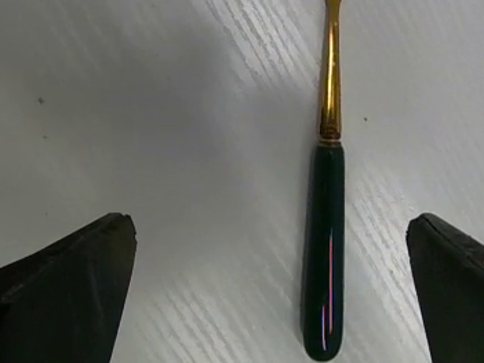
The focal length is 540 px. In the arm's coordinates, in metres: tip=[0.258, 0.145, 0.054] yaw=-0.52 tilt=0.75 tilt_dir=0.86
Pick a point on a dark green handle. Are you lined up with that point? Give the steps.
Dark green handle: at (324, 171)
Spot straight below the gripper: (254, 193)
Offset right in the image: about 0.024 m
Offset up in the image: about 0.007 m
Image right, in the arm's axes = (cos(yaw), sin(yaw)) = (cos(-0.52), sin(-0.52)) = (0.868, -0.497)
Image up, in the arm's axes = (-sin(yaw), cos(yaw)) = (0.497, 0.868)
Move = offset right * image right + offset up * image up = 0.024 * (0.868, -0.497) + 0.007 * (0.497, 0.868) = (0.024, -0.006) m
New position = tip + move = (0.258, 0.145) + (0.024, -0.006) = (0.282, 0.139) m
Length of the move = sqrt(0.024^2 + (-0.006)^2) = 0.025 m
Lined up (within 0.02 m)? 0.025 >= 0.02, so no
